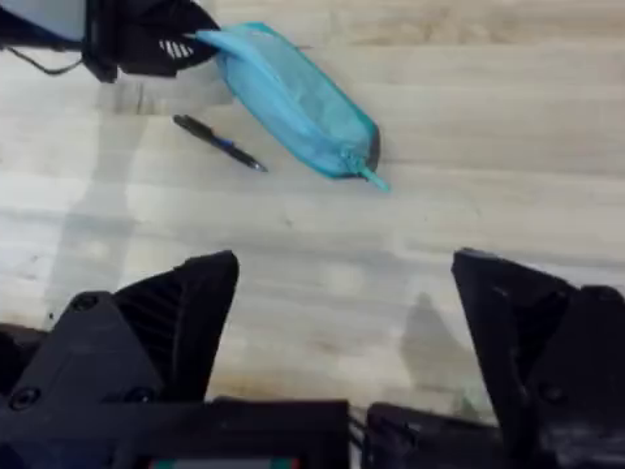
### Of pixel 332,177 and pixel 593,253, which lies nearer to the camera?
Pixel 593,253.

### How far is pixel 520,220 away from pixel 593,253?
Around 7 centimetres.

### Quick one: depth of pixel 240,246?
Around 54 centimetres.

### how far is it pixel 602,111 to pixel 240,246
Around 40 centimetres.

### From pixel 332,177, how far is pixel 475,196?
Around 15 centimetres.

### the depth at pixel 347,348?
Around 49 centimetres.

